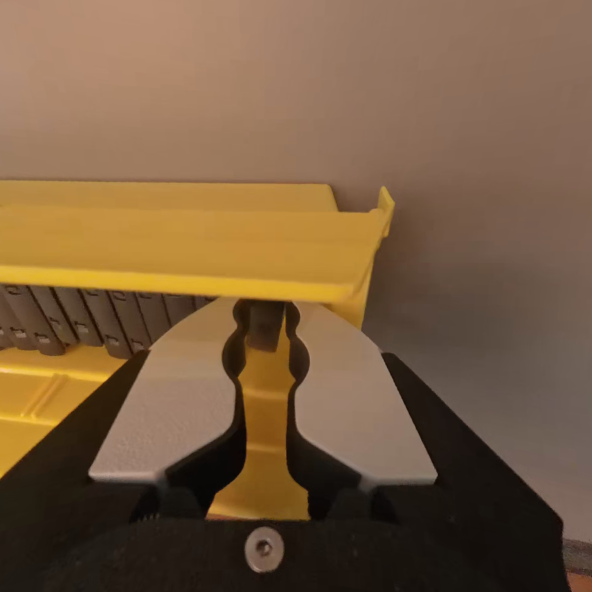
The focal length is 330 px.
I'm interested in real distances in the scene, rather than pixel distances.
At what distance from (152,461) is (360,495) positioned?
0.130 feet

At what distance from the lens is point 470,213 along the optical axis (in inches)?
6.13

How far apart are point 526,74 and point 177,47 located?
12.4 centimetres

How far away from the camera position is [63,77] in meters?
0.14

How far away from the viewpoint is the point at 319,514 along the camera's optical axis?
0.384 feet

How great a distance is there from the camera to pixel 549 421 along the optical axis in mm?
226

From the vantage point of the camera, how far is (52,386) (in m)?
0.15

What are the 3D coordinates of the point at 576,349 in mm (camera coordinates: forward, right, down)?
(192, 150, 31)

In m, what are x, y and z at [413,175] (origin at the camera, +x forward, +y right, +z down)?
(0.149, 0.048, -0.050)

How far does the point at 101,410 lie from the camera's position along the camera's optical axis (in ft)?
0.23

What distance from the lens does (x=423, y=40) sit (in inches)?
4.91

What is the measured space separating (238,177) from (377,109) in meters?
0.06

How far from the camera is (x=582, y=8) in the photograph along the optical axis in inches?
4.67

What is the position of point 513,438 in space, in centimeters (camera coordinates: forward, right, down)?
(23.9, 15.0, 10.1)

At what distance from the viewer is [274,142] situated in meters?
0.14

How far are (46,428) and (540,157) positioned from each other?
237 mm
